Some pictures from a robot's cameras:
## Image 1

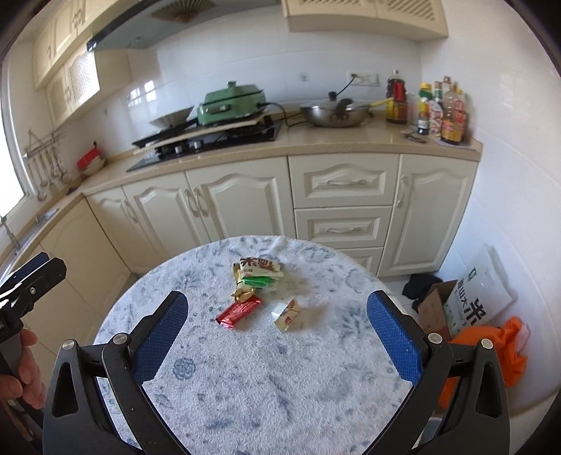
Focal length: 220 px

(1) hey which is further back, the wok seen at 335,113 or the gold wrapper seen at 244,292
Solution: the wok
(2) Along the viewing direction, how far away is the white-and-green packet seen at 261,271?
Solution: about 33.4 centimeters
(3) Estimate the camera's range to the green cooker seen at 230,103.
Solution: about 66.6 centimeters
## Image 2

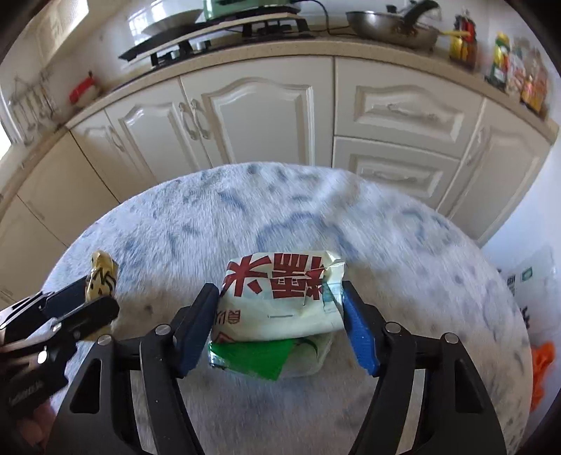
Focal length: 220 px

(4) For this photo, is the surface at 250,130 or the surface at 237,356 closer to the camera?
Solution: the surface at 237,356
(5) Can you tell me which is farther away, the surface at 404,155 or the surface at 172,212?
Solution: the surface at 404,155
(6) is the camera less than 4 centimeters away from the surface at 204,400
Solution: no
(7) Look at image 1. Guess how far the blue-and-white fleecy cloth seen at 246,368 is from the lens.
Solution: about 24.1 centimeters
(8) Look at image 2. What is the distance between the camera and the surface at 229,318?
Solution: about 9.5 centimeters
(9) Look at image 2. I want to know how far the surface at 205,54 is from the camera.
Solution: about 37.3 centimeters
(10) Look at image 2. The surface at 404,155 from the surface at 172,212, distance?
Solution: about 56.9 centimeters
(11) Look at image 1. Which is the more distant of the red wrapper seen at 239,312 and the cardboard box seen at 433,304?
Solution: the cardboard box
